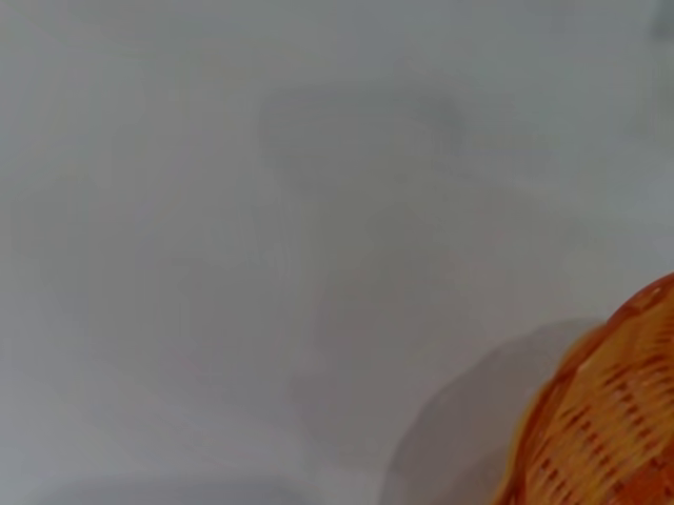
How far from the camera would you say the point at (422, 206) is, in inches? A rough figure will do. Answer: 12 inches
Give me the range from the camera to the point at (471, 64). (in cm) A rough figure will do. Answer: 34 centimetres
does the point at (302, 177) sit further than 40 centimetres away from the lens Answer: Nope
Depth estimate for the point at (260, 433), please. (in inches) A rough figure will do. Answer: 10 inches
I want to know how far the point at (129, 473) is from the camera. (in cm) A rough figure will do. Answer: 24 centimetres
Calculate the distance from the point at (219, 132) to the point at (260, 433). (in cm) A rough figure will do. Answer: 15 centimetres
